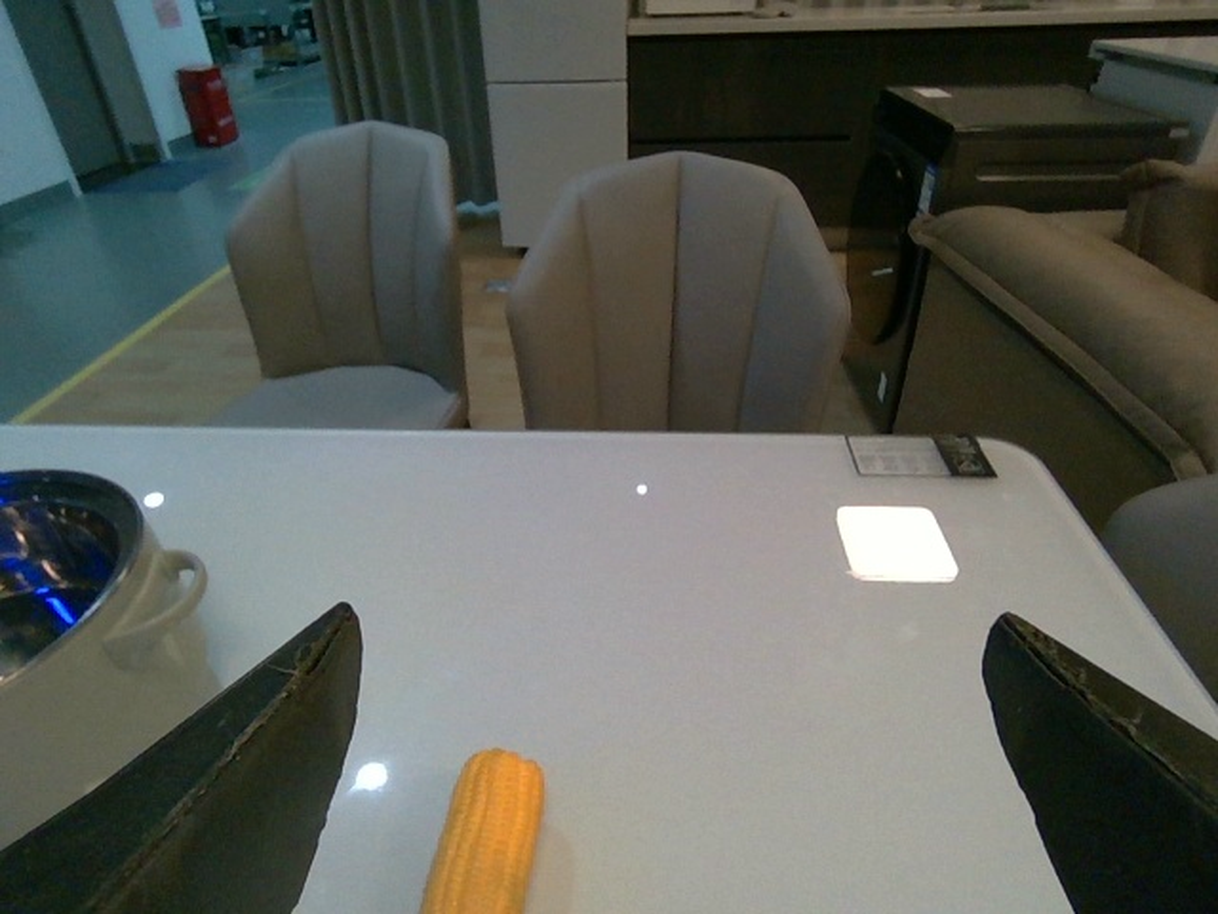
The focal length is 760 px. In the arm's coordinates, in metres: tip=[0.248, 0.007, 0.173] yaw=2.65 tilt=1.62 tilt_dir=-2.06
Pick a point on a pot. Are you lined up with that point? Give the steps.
Pot: at (77, 650)
Spot straight below the gripper: below the picture
Error right in the picture: about -0.286 m
Error up in the picture: about 0.218 m
Picture right, in the arm's axes = (cos(yaw), sin(yaw)) = (cos(2.65), sin(2.65)) = (-0.882, 0.472)
Picture up, in the arm's axes = (-sin(yaw), cos(yaw)) = (-0.472, -0.882)
Move = error right * picture right + error up * picture up = -0.286 * (-0.882, 0.472) + 0.218 * (-0.472, -0.882) = (0.149, -0.327) m
Target = tip + move = (0.248, 0.007) + (0.149, -0.327) = (0.397, -0.320) m
Length of the move = sqrt(0.149^2 + (-0.327)^2) = 0.359 m
Lined up (within 0.02 m)? 0.359 >= 0.02, so no
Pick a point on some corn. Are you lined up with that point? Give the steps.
Corn: at (486, 838)
Spot straight below the gripper: below the picture
Error right in the picture: about -0.079 m
Error up in the picture: about 0.175 m
Picture right, in the arm's axes = (cos(yaw), sin(yaw)) = (cos(2.65), sin(2.65)) = (-0.882, 0.472)
Picture up, in the arm's axes = (-sin(yaw), cos(yaw)) = (-0.472, -0.882)
Move = error right * picture right + error up * picture up = -0.079 * (-0.882, 0.472) + 0.175 * (-0.472, -0.882) = (-0.013, -0.192) m
Target = tip + move = (0.248, 0.007) + (-0.013, -0.192) = (0.235, -0.185) m
Length of the move = sqrt((-0.013)^2 + (-0.192)^2) = 0.192 m
Lined up (within 0.02 m)? 0.192 >= 0.02, so no
